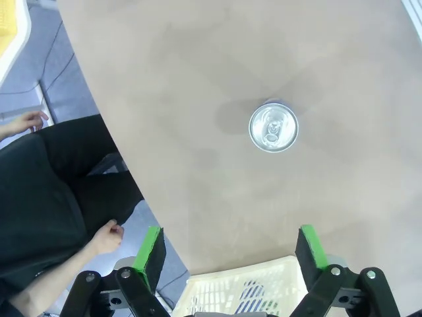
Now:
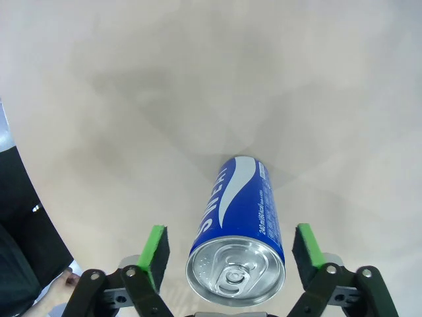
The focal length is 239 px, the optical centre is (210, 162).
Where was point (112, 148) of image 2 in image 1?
[186, 103]
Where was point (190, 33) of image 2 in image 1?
[232, 28]
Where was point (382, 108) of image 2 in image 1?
[355, 60]
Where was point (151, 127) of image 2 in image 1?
[213, 85]
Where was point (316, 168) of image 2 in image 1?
[318, 102]
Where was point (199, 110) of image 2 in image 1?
[242, 72]
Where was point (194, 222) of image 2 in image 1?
[244, 148]
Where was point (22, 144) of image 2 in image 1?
[108, 112]
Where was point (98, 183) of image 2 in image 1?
[175, 129]
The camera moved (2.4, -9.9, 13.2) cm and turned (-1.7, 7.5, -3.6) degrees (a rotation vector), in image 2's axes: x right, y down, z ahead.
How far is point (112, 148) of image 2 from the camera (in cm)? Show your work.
Same point in image 1: (186, 103)
Lens distortion: too large to triangulate
Estimated depth ≈ 24.5 cm
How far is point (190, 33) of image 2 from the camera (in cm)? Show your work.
Same point in image 1: (232, 28)
Lens distortion: too large to triangulate
Estimated depth ≈ 19.6 cm
